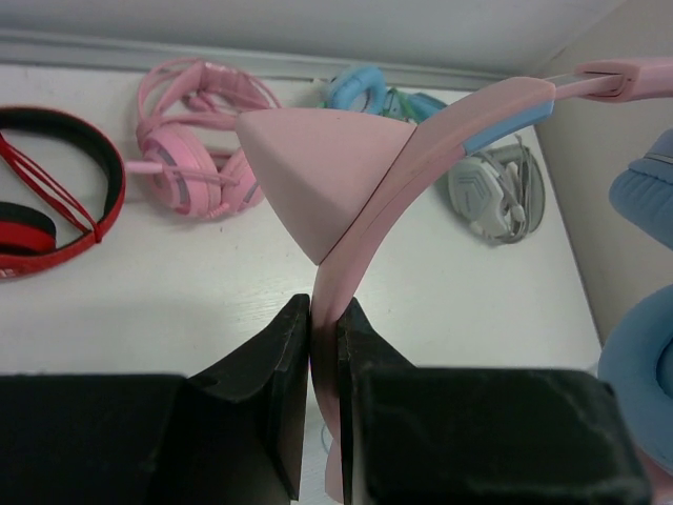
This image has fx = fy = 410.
**the depth at the spot at pixel (x=344, y=236)?**
124 millimeters

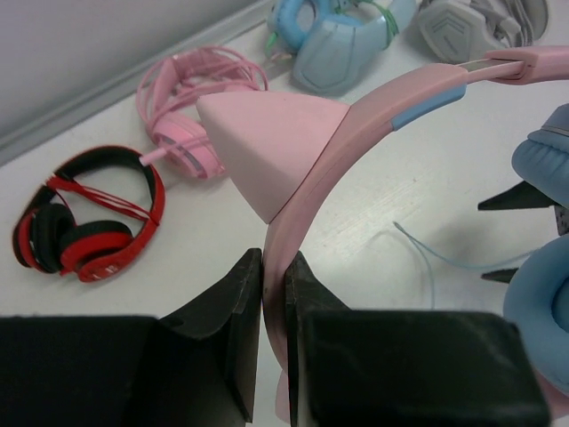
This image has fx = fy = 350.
**the depth at the spot at pixel (x=311, y=231)?**
507 millimeters

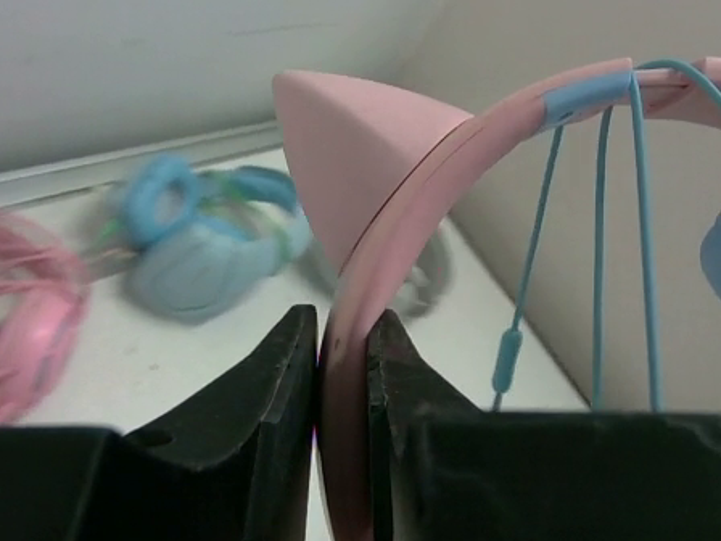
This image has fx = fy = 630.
**the depth at the spot at pixel (x=436, y=253)?**
877 millimeters

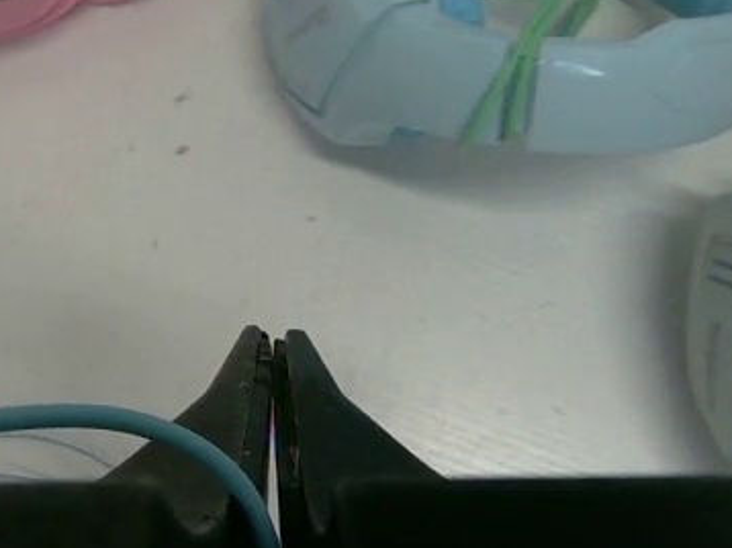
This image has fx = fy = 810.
**the depth at the spot at pixel (x=305, y=362)?**
122 millimeters

